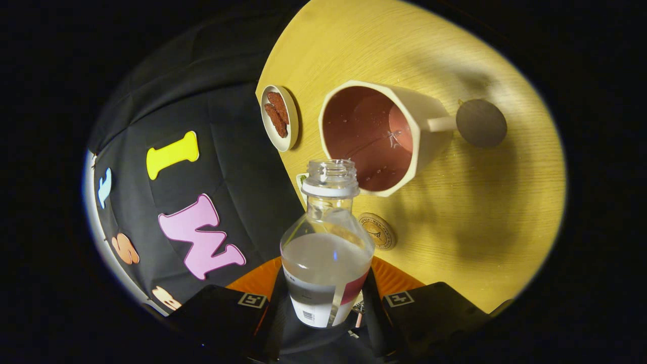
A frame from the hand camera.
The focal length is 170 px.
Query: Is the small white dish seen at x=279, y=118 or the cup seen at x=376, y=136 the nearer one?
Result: The cup
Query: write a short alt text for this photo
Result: a gripper holds a clear bottle beside a wooden table and some colorful letters on black cloth.
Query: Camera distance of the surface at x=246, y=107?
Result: 64.2 centimeters
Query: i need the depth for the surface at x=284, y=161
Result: 52.4 centimeters
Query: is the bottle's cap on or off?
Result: off, the top is open
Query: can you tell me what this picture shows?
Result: a gripper is holding a clear plastic bottle near a pale, many-sided container with a pink inside, on a light wood table with a small white dish, next to black fabric with colorful letters on it.
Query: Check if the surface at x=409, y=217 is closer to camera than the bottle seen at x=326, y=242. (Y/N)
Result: N
